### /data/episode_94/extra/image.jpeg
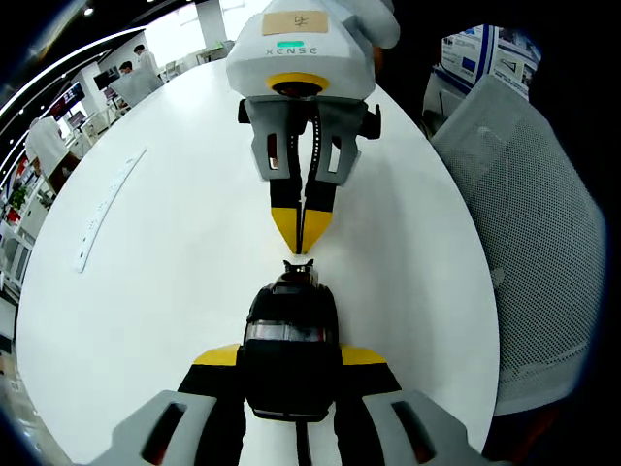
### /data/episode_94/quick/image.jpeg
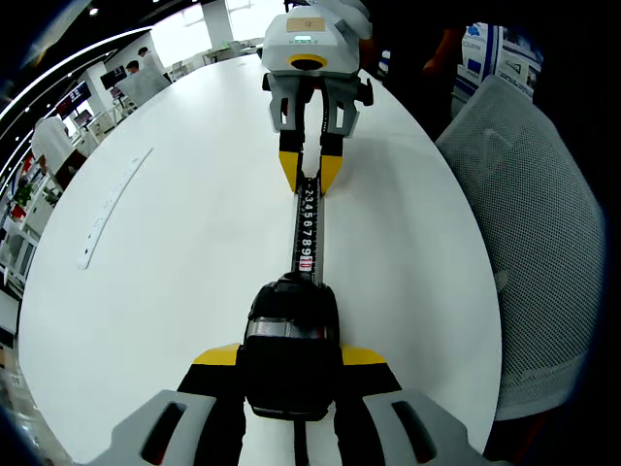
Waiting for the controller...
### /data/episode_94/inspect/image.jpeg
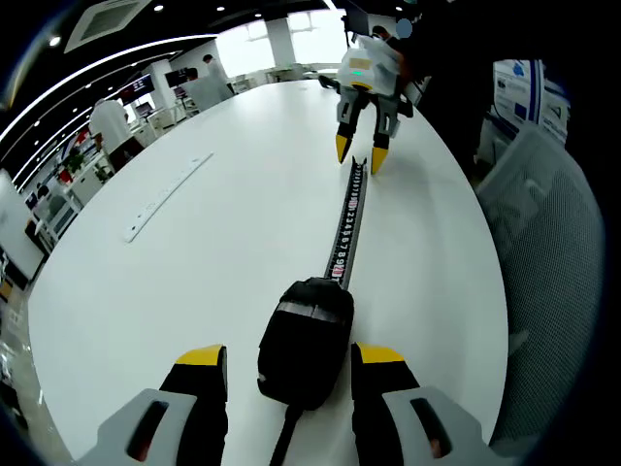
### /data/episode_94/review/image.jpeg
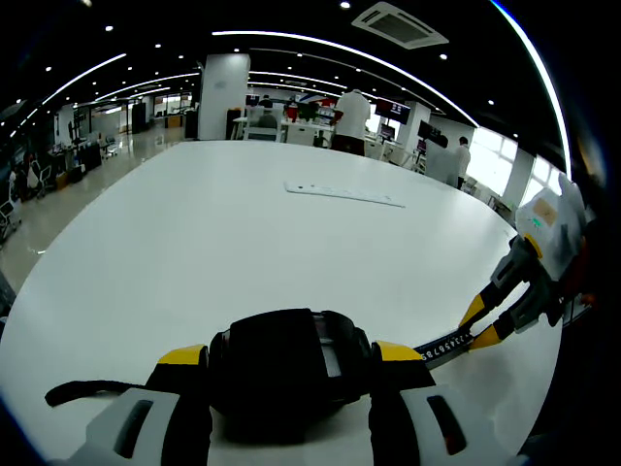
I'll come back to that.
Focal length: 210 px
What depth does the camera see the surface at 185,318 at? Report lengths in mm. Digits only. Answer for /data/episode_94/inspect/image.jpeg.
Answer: 192
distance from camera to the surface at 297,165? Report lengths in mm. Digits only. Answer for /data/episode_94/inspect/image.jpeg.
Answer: 364
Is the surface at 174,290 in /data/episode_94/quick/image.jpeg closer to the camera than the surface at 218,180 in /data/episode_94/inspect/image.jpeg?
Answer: Yes.
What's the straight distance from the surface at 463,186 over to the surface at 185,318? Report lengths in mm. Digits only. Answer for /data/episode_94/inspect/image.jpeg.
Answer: 475
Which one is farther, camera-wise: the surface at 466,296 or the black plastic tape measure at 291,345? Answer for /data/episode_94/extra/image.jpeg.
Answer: surface at 466,296
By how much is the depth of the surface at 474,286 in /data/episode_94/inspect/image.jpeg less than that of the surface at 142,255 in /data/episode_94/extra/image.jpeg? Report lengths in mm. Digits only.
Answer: 40
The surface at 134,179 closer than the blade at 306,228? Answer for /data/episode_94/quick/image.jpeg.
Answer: No.
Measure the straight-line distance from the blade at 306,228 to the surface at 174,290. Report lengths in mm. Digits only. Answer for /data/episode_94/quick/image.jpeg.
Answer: 153
